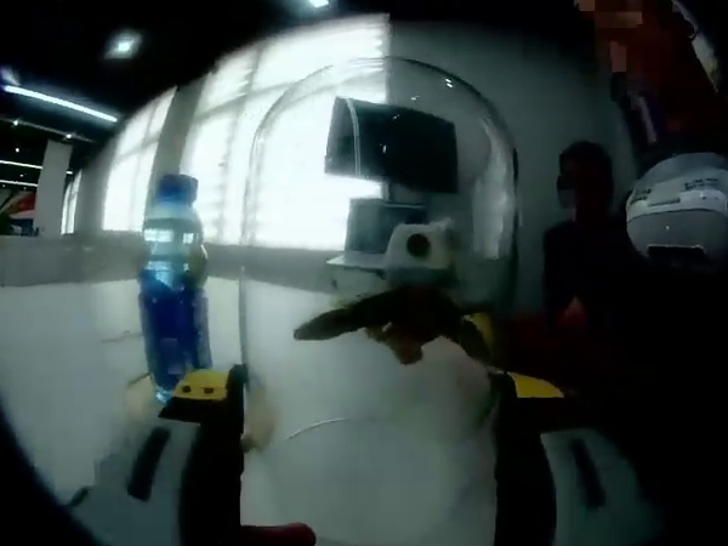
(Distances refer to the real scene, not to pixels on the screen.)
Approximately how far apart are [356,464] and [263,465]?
78 mm

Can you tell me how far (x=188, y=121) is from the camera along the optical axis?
1.813 metres

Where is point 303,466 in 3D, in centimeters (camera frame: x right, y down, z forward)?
(-5.2, 16.4, 16.8)

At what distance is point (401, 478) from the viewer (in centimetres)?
15.8

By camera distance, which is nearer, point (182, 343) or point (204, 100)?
point (182, 343)

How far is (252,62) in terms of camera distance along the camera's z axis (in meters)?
1.596

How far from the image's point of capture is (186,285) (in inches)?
6.72

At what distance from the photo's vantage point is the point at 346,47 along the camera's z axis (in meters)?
1.369

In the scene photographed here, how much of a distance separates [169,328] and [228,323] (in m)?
0.437

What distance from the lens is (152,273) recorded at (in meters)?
0.151

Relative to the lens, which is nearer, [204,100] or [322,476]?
[322,476]

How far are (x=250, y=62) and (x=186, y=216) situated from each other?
8.334 feet

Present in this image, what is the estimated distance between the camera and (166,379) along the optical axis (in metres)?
0.160

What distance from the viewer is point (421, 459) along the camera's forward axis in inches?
7.12

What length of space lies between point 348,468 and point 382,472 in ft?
0.093

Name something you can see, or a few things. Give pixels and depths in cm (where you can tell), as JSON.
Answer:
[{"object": "clear glass dome cover", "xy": [377, 223]}, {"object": "blue Mizone bottle", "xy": [171, 284], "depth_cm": 16.0}]

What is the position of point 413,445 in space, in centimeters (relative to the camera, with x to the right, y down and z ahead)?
(4.5, 16.4, 20.1)

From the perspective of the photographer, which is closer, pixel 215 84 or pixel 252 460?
pixel 252 460
